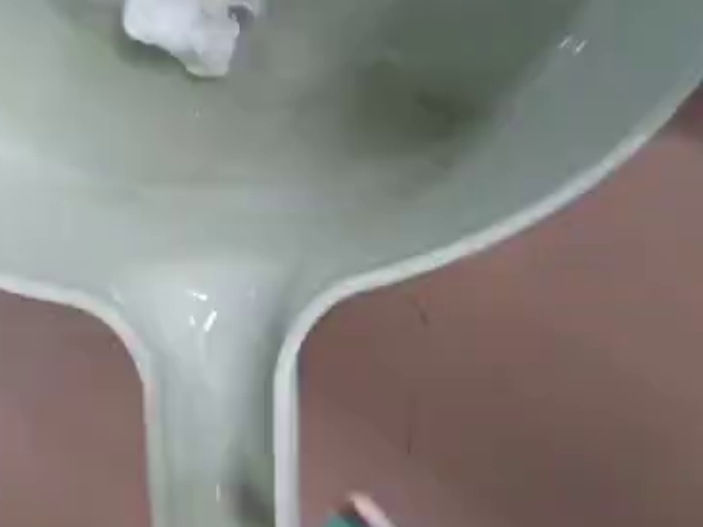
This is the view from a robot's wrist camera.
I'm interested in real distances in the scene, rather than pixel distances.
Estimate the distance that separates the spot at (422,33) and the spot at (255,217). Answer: 6.2 cm
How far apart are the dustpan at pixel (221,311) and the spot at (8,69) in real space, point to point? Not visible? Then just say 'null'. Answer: 9.2 cm
